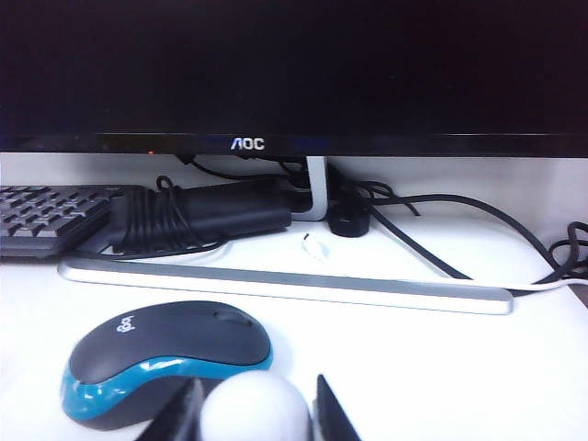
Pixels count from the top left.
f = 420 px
how about the blue-and-black mouse near (x=166, y=359), is it farther than 30 cm from the camera
Reply YES or NO.
Answer:
NO
camera distance: the spot at (x=383, y=108) less than the keyboard near (x=46, y=216)? Reply YES or NO.
Answer:
YES
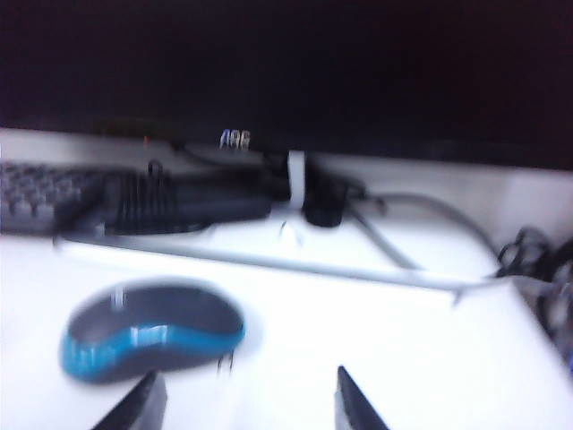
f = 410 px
how about the keyboard near (x=36, y=198), is it farther than 50 cm from the camera
Reply YES or NO.
Answer:
NO
camera distance: the spot at (x=298, y=173) less than the spot at (x=280, y=41)? Reply YES or NO.
Answer:
NO
